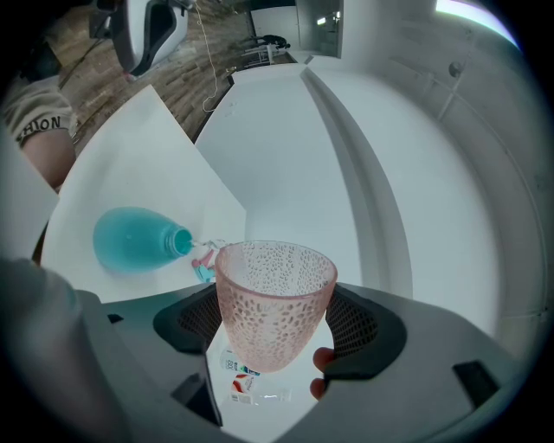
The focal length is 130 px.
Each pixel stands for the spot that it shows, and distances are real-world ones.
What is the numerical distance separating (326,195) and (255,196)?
0.41 m

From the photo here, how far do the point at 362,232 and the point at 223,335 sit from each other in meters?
0.75

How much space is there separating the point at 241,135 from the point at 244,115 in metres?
0.42

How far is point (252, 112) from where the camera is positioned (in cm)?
122.1

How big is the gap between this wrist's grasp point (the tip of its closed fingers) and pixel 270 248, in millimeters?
30

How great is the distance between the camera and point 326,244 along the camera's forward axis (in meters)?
0.61

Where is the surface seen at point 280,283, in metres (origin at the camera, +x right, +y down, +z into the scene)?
(0.005, 0.053, 0.102)

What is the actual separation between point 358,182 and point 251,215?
67.9cm

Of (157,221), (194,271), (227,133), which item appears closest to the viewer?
(157,221)

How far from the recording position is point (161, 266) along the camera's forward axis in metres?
0.10

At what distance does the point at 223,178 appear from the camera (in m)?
0.87

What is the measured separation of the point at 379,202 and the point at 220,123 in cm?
167.4

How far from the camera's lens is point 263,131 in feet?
3.38

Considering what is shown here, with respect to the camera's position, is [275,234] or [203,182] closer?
[203,182]

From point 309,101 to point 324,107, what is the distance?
0.751 feet

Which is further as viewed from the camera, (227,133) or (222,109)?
(222,109)

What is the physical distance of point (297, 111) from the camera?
1105 mm

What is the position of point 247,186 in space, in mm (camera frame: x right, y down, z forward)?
(-175, -208, 809)

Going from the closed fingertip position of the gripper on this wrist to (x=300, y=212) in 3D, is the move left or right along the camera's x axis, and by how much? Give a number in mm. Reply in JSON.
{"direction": "right", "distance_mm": 146}

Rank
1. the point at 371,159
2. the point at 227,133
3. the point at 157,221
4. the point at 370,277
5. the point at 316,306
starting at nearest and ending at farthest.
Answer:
the point at 316,306 < the point at 157,221 < the point at 370,277 < the point at 371,159 < the point at 227,133

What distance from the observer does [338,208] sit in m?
0.67

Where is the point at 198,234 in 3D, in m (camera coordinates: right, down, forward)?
(-0.195, 0.040, 0.307)

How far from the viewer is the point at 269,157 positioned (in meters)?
0.88

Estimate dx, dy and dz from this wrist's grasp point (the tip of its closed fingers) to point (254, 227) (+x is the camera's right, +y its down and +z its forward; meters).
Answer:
(-0.099, -0.006, 0.586)

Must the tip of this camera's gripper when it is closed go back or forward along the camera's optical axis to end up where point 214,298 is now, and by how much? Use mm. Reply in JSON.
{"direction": "back", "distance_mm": 36}

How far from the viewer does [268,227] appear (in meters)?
0.68

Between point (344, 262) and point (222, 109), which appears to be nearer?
point (344, 262)
